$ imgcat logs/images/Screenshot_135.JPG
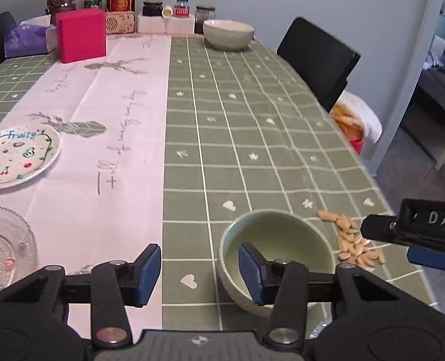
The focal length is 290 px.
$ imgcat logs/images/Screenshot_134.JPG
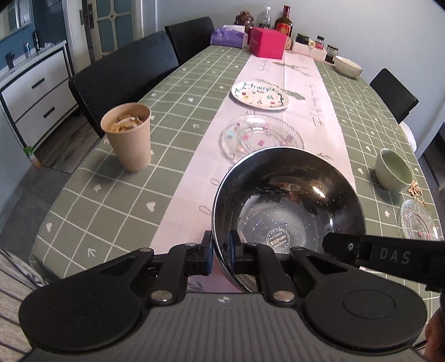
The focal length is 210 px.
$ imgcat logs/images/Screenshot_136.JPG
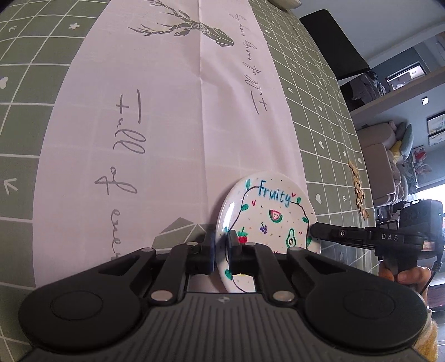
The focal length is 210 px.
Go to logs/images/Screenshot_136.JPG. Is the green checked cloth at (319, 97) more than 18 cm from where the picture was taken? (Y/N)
Y
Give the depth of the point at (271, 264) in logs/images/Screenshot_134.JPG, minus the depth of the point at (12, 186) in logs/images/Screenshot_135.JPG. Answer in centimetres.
-21.2 cm
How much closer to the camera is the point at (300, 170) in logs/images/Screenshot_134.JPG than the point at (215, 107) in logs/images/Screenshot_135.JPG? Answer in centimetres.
31.4 cm
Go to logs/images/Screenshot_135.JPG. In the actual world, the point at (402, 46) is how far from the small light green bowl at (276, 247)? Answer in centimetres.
131.4 cm
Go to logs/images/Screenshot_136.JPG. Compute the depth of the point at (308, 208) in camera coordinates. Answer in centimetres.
22.6 cm
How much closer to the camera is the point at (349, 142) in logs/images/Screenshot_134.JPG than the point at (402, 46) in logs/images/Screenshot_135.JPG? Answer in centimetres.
65.9 cm
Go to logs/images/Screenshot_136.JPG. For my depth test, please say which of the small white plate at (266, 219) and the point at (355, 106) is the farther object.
the point at (355, 106)
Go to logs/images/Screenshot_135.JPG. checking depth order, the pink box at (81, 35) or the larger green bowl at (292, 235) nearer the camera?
the larger green bowl
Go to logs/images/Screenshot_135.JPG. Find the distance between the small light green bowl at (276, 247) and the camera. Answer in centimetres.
27.0 cm
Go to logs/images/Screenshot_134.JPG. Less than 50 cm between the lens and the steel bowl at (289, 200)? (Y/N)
Y
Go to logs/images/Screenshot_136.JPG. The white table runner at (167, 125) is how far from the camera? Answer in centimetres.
17.4 cm
